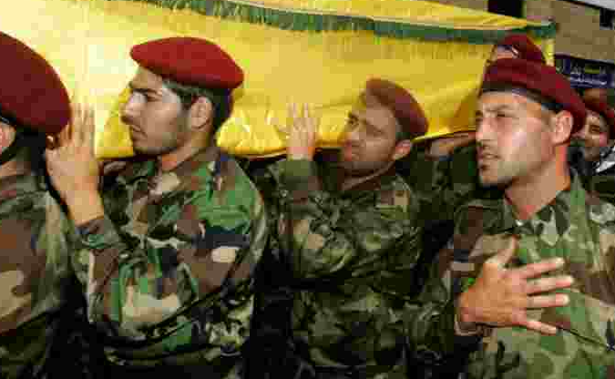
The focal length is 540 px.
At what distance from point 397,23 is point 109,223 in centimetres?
227

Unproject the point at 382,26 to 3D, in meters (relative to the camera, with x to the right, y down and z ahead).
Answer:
(0.46, -0.99, 3.29)

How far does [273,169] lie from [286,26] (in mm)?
799

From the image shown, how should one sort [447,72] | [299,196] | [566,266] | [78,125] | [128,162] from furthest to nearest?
1. [447,72]
2. [128,162]
3. [299,196]
4. [78,125]
5. [566,266]

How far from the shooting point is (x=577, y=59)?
81.4 ft

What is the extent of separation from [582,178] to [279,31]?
2065 millimetres

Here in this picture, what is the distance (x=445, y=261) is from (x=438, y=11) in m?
2.40

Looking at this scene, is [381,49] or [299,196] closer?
[299,196]

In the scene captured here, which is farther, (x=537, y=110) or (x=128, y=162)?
(x=128, y=162)

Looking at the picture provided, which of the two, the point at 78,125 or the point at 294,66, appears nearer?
the point at 78,125

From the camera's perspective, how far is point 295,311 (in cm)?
277

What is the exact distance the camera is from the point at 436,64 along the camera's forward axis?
3.54 metres

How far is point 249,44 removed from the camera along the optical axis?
294cm

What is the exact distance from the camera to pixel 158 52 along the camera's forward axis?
7.16 feet

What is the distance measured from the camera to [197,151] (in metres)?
2.20

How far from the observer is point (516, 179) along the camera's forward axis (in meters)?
1.76

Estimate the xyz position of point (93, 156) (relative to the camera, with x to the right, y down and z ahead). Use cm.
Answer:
(-74, -12, 192)

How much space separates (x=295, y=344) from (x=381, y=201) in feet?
2.82

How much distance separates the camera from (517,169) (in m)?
1.73

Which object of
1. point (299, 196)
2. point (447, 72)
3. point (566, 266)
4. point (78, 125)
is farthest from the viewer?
point (447, 72)

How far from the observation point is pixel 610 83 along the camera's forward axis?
2571cm

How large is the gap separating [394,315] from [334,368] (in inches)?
15.5

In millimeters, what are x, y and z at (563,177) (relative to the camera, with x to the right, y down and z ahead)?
(865, -42, 1774)
